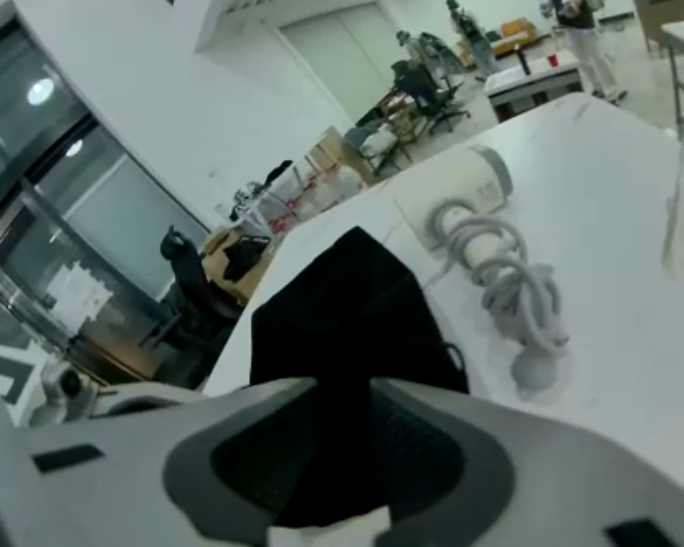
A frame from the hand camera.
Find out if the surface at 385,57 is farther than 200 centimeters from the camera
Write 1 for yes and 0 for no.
1
